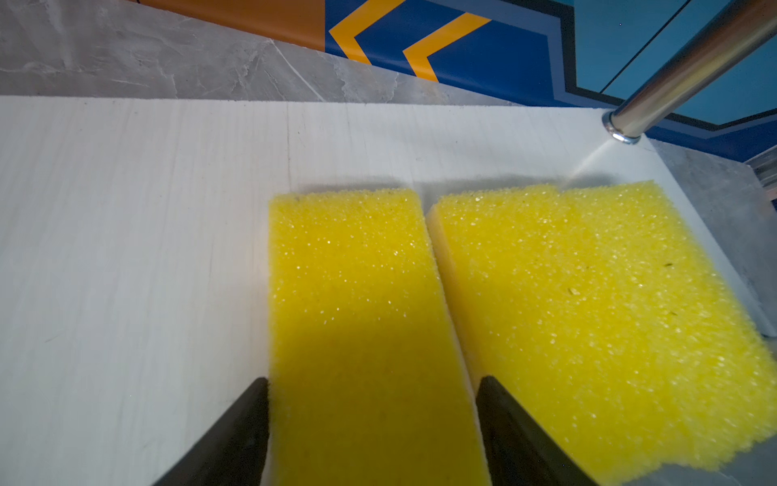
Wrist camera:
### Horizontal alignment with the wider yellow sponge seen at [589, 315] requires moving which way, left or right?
Right

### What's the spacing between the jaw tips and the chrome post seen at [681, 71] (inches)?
9.9 in

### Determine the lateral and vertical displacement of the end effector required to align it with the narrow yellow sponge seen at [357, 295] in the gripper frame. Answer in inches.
Left by 0.3 in, up by 0.8 in

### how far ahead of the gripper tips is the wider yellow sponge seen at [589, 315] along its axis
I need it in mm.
28 mm

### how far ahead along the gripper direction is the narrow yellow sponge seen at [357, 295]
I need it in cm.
2.3 cm

